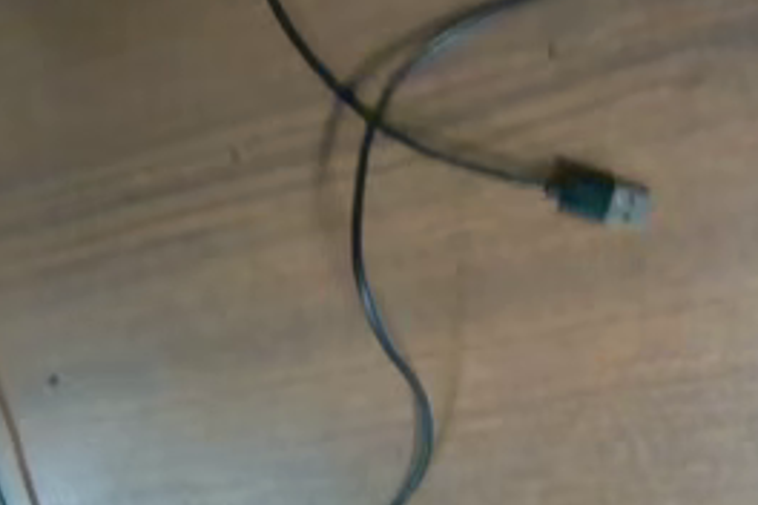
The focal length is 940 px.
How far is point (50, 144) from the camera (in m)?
0.380
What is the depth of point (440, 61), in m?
0.323
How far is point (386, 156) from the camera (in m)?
0.339
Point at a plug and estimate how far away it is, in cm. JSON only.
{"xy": [604, 199], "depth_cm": 31.6}
